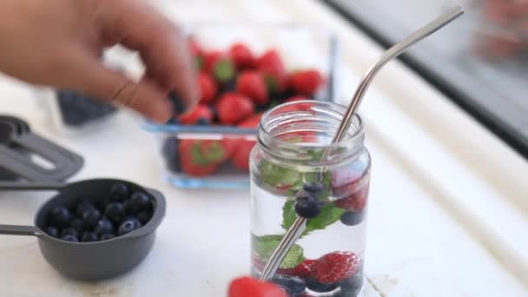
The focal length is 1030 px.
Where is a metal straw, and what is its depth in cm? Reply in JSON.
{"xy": [346, 123], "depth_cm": 59.6}
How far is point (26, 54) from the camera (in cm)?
59.3
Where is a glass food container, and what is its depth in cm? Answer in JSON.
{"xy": [237, 141], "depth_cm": 73.6}
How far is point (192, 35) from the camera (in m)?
0.901
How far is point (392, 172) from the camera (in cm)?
77.4
